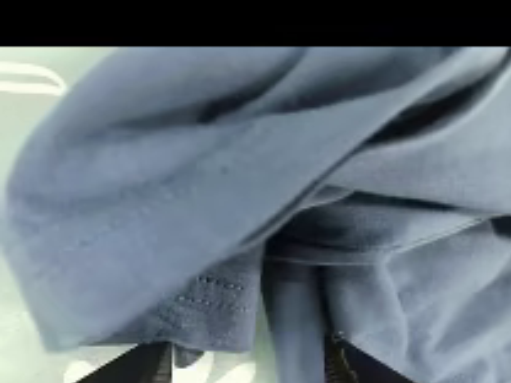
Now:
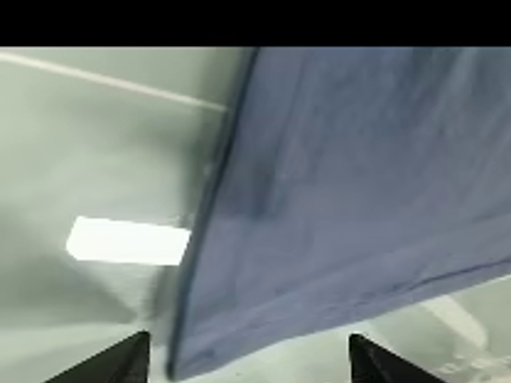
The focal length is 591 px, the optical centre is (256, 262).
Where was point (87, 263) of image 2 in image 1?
out of view
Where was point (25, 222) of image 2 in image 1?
out of view
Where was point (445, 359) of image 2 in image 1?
out of view
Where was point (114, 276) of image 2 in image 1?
out of view
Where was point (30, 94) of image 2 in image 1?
out of view
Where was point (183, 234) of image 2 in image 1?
out of view
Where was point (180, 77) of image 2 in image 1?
out of view
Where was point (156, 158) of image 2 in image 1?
out of view
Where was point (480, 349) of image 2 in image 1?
out of view
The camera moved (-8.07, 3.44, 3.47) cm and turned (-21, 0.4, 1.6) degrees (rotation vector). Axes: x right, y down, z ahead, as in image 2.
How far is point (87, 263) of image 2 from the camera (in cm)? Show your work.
In image 1: out of view, so can't triangulate
Depth ≈ 15.2 cm
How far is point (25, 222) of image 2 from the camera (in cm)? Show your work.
In image 1: out of view, so can't triangulate
Depth ≈ 13.6 cm
